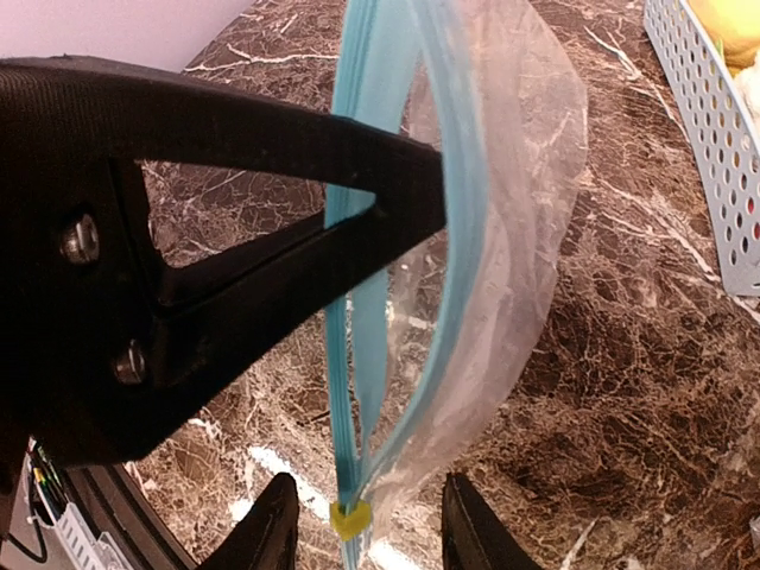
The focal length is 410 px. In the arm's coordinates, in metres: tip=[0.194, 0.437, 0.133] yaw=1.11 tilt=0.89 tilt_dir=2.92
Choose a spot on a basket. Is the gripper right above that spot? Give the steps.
Basket: at (701, 97)
Going straight down, the gripper lands at: (436, 470)
Gap right in the image ≈ 0.204 m
Gap up in the image ≈ 0.195 m
Image right, in the arm's axes = (cos(yaw), sin(yaw)) = (cos(1.11), sin(1.11)) = (0.445, 0.896)
Image up, in the arm's axes = (-sin(yaw), cos(yaw)) = (-0.896, 0.445)
Move = gap right × image right + gap up × image up = 0.204 × (0.445, 0.896) + 0.195 × (-0.896, 0.445) = (-0.084, 0.270) m
Target = tip + move = (0.194, 0.437) + (-0.084, 0.270) = (0.110, 0.707) m
Distance to move = √((-0.084)² + 0.270²) = 0.283 m
Lined up (within 0.02 m)? 0.283 ≥ 0.02, so no
